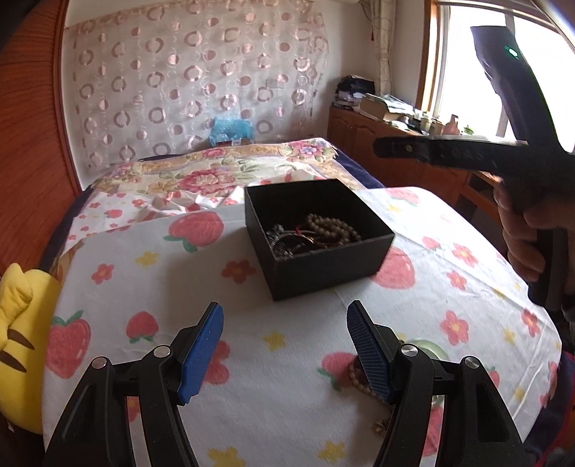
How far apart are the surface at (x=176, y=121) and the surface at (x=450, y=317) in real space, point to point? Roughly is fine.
2100 mm
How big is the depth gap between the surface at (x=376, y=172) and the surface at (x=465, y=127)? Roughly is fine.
603 mm
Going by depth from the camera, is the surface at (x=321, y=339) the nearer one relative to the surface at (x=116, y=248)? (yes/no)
Yes
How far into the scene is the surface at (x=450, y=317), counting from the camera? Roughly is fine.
201 mm
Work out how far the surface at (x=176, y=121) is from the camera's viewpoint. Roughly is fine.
1636 mm
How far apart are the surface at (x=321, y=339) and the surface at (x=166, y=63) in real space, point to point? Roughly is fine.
2088 mm
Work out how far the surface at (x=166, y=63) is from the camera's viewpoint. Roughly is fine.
1289 mm
